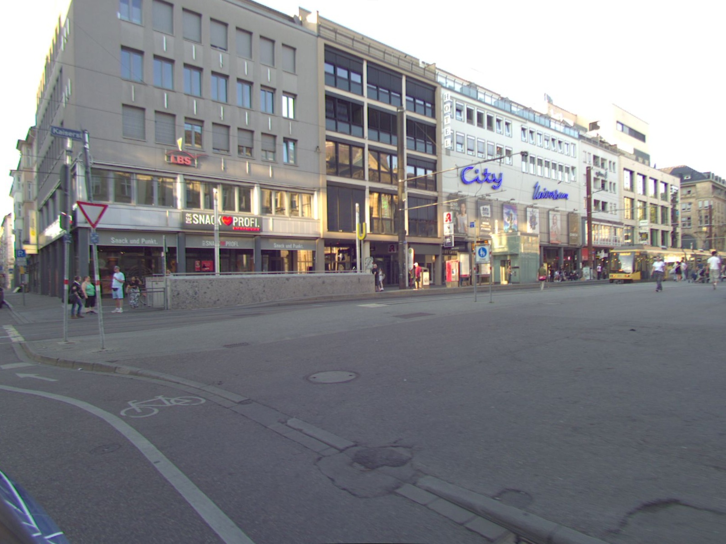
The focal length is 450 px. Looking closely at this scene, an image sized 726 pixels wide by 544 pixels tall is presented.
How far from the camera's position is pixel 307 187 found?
33.0 m

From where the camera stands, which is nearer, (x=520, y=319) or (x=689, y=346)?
(x=689, y=346)

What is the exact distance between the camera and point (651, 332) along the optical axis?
852cm

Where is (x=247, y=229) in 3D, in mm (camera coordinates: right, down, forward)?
(-7552, -2715, 29767)

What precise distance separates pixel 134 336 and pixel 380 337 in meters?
5.99

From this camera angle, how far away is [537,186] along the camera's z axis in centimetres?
5369

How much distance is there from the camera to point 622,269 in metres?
38.1

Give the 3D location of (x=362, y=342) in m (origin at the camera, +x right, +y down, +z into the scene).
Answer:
(-0.01, 1.34, 8.92)

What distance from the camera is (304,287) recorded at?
2411cm

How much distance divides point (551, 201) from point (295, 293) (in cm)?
4277

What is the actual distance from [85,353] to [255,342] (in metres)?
3.00

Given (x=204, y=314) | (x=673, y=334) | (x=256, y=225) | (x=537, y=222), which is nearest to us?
(x=673, y=334)

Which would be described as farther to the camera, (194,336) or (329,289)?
(329,289)

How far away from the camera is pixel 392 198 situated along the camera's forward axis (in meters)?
38.4

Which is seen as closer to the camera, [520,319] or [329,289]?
[520,319]

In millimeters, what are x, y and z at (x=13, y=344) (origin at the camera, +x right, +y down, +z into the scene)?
(-8124, 1650, 10782)

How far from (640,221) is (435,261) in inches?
1928

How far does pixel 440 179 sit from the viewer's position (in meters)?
41.9

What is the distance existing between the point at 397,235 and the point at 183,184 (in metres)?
19.8

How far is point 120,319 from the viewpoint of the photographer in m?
17.2

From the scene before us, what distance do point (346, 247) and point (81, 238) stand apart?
2080 cm

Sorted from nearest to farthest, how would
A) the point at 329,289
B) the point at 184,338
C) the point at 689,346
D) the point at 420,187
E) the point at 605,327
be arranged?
the point at 689,346, the point at 605,327, the point at 184,338, the point at 329,289, the point at 420,187

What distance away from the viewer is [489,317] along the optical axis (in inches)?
475
